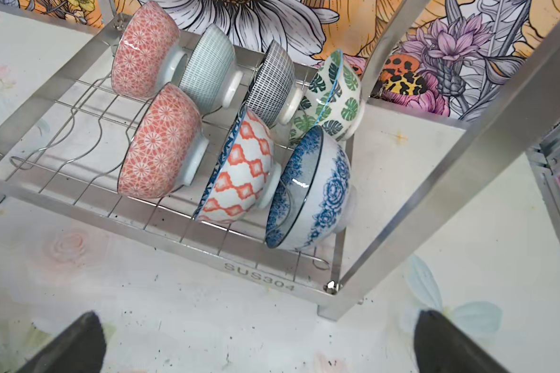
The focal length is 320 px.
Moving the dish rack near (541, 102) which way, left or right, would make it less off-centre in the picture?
Left.

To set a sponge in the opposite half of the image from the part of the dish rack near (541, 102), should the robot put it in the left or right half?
Left.

